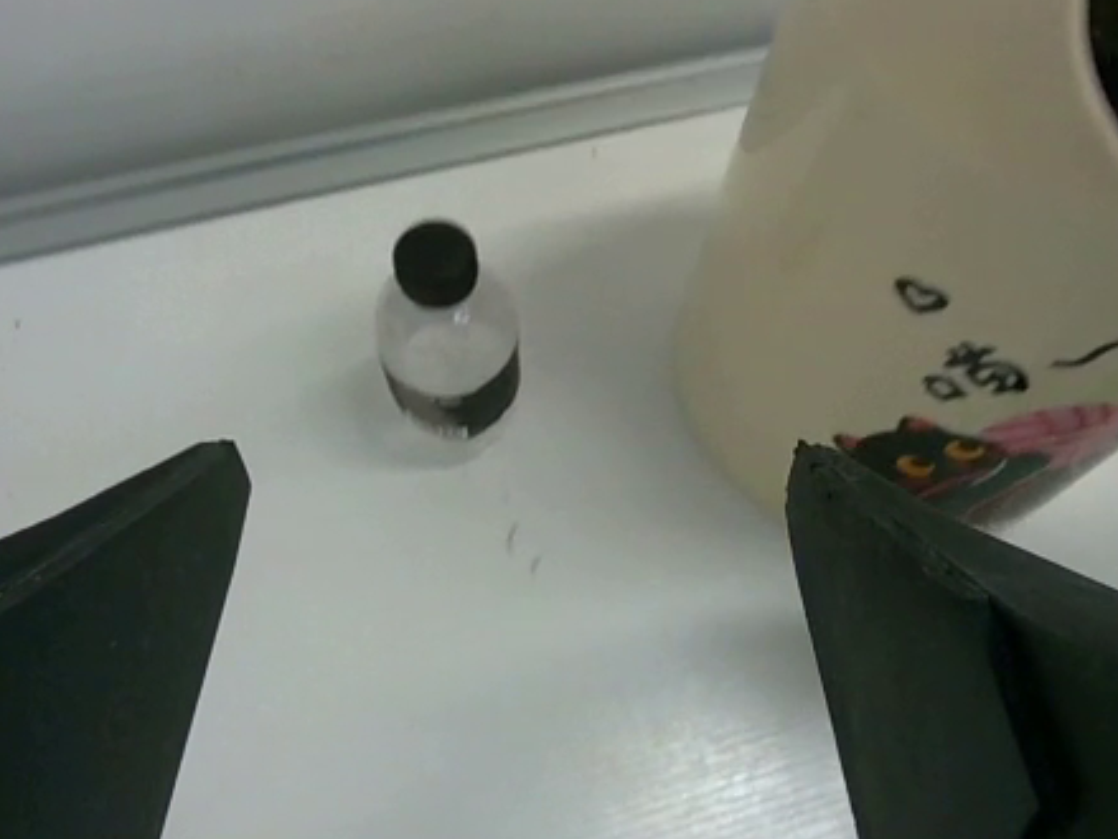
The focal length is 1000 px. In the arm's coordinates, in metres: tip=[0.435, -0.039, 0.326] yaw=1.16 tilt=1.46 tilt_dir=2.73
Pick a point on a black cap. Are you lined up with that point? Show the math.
Black cap: pixel (435, 258)
Going straight down, the gripper lands at: (514, 809)
Gap right in the picture ~ -0.029 m
Gap up in the picture ~ 0.165 m
Picture right, in the arm's axes = (cos(yaw), sin(yaw)) = (cos(1.16), sin(1.16)) = (0.399, 0.917)
Picture up, in the arm's axes = (-sin(yaw), cos(yaw)) = (-0.917, 0.399)
Move = gap right * picture right + gap up * picture up = -0.029 * (0.399, 0.917) + 0.165 * (-0.917, 0.399) = (-0.163, 0.039) m
New position = tip + move = (0.435, -0.039) + (-0.163, 0.039) = (0.272, 0.000) m
Length of the move = sqrt((-0.163)**2 + 0.039**2) = 0.168 m
Lined up (within 0.02 m)? 0.168 >= 0.02, so no
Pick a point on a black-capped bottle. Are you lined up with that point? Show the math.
Black-capped bottle: pixel (448, 321)
Going straight down, the gripper lands at: (514, 809)
Gap right in the picture ~ -0.027 m
Gap up in the picture ~ 0.156 m
Picture right, in the arm's axes = (cos(yaw), sin(yaw)) = (cos(1.16), sin(1.16)) = (0.399, 0.917)
Picture up, in the arm's axes = (-sin(yaw), cos(yaw)) = (-0.917, 0.399)
Move = gap right * picture right + gap up * picture up = -0.027 * (0.399, 0.917) + 0.156 * (-0.917, 0.399) = (-0.154, 0.037) m
New position = tip + move = (0.435, -0.039) + (-0.154, 0.037) = (0.281, -0.002) m
Length of the move = sqrt((-0.154)**2 + 0.037**2) = 0.158 m
Lined up (within 0.02 m)? 0.158 >= 0.02, so no
